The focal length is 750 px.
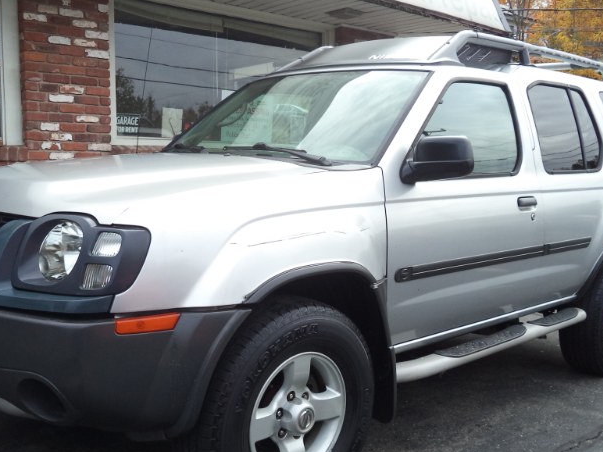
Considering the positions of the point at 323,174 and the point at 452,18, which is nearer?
the point at 323,174

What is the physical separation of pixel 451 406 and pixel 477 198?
132 cm

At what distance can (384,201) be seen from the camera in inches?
124

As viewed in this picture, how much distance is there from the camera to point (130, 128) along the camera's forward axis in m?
7.52

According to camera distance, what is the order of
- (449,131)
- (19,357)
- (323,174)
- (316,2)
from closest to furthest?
1. (19,357)
2. (323,174)
3. (449,131)
4. (316,2)

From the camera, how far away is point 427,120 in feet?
11.3

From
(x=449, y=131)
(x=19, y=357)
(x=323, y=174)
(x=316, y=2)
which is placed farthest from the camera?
(x=316, y=2)

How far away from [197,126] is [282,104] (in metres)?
0.68

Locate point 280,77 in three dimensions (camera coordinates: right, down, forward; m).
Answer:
(-0.12, -0.84, 4.26)

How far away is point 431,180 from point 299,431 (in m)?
1.26

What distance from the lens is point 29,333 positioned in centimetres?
238

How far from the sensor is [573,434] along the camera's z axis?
3849 mm

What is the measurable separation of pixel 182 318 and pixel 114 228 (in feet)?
1.21

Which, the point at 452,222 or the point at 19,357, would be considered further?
the point at 452,222

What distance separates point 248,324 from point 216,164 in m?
0.84

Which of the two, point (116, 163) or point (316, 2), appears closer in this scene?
point (116, 163)

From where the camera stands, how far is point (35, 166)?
3267 millimetres

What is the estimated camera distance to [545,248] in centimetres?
407

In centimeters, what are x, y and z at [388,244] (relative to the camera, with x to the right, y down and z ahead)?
(37, 8, 314)

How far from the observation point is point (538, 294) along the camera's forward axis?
4.17m

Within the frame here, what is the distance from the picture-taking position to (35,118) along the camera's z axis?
6.60 metres

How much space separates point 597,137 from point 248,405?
10.4ft

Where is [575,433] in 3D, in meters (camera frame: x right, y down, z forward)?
(1.43, 1.08, 3.86)
